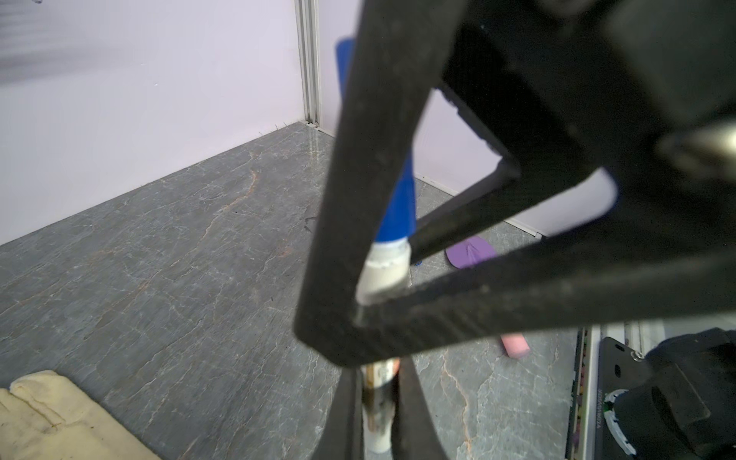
Looking through the camera, point column 259, row 352 is about 0.296 m away.
From where the picture was taken, point column 133, row 40 is about 0.401 m away.
The photo places point column 653, row 408 at a depth of 0.237 m.
The estimated depth of point column 412, row 372 from the camera is 0.074 m.
